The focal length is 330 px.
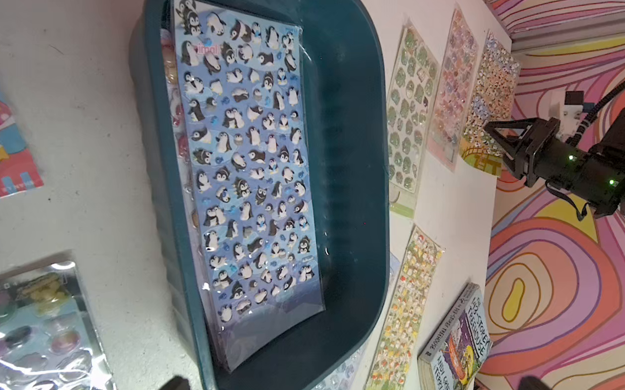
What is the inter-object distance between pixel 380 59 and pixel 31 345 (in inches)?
10.30

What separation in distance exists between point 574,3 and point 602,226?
1.241 ft

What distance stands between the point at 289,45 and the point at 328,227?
5.60 inches

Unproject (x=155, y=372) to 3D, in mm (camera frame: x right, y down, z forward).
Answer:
(-98, 107, 222)

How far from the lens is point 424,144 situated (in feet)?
1.405

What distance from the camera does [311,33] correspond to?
10.46 inches

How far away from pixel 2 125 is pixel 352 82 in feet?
0.672

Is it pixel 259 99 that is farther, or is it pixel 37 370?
pixel 259 99

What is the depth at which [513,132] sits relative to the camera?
53.6cm

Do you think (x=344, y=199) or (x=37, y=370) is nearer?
(x=37, y=370)

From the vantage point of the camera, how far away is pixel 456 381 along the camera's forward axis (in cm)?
50.9

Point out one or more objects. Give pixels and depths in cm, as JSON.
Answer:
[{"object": "storage box", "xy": [352, 134], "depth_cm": 27.4}]

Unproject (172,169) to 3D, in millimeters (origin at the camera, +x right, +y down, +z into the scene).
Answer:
(-61, -10, 157)

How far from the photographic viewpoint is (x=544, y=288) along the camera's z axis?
24.58 inches

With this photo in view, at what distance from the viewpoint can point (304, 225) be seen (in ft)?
0.931

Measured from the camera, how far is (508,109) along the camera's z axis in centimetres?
64.7

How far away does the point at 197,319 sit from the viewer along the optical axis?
16.9 centimetres

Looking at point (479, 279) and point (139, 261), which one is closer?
point (139, 261)
